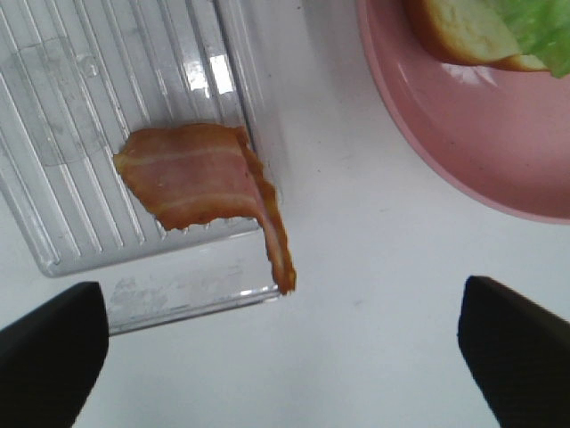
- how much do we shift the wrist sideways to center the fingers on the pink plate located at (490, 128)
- right: 9.6cm
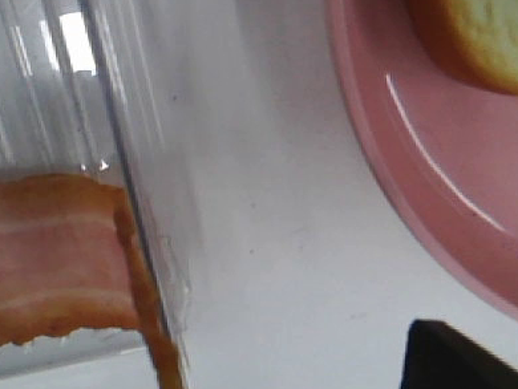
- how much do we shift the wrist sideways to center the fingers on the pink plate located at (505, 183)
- right: 8.6cm
